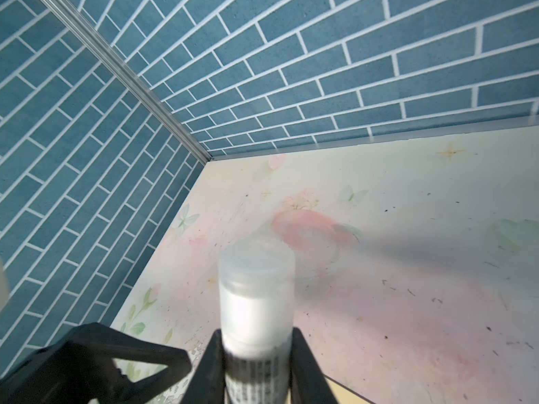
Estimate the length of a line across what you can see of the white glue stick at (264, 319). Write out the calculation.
True span ~ 2.2 cm
Edge pixels: (221, 319), (293, 319)
Apparent span = 293 - 221 = 72 px
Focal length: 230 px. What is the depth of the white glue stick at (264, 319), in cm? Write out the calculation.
Distance = focal length * true span / apparent span = 230 * 2.2 / 72 = 7.0 cm
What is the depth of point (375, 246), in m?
0.338
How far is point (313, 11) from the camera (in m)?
0.343
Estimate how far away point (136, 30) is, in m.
0.523
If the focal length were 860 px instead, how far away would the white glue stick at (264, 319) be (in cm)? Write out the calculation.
Distance = focal length * true span / apparent span = 860 * 2.2 / 72 = 26.3 cm
